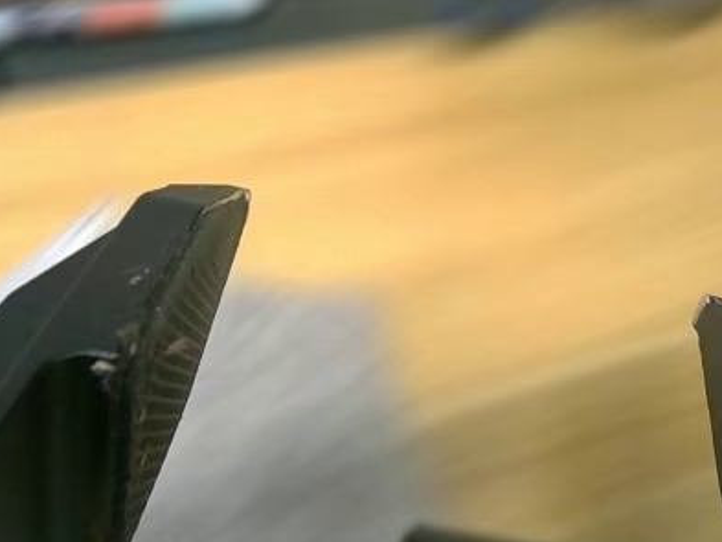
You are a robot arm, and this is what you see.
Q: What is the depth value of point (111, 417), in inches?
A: 2.6 in
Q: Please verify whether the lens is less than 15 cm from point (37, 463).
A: Yes
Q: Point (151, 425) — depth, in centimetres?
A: 7.3 cm
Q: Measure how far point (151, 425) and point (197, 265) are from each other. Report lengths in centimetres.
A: 1.7 cm
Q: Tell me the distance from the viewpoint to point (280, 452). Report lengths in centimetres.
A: 16.9 cm
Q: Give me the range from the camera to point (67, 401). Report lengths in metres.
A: 0.066 m
